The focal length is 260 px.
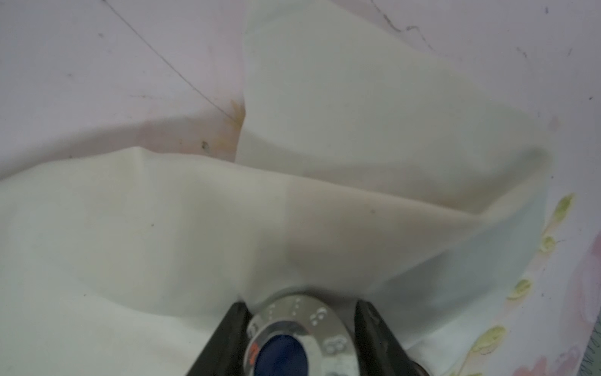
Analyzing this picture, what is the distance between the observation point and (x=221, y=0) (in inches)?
3.95

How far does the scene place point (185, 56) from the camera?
0.101 meters

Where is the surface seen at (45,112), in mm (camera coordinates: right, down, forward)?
(-94, -26, 92)

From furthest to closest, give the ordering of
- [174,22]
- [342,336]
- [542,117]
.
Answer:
[542,117] → [174,22] → [342,336]

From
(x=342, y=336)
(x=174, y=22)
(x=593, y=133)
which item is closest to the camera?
(x=342, y=336)

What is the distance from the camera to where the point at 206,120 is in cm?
10.9

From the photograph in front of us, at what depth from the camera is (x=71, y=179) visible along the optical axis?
0.096 metres

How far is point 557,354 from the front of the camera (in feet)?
0.853

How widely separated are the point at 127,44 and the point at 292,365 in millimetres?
118

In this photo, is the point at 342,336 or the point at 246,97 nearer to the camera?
the point at 342,336

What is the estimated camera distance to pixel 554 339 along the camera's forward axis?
25.2 cm

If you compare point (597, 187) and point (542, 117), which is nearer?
point (542, 117)

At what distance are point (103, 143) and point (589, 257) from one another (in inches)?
14.96

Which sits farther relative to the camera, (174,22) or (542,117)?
(542,117)

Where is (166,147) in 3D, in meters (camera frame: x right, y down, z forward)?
(-0.057, -0.016, 0.107)

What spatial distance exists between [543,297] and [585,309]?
0.078 meters

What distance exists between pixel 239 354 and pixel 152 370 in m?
0.079

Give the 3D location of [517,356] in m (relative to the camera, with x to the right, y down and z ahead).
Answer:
(0.193, 0.139, 0.237)

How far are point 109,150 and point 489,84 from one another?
8.16 inches

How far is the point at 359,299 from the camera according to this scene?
9.6cm

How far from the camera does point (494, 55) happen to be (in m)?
0.152

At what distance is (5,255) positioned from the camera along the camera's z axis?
0.098 metres

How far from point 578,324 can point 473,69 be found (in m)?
0.281
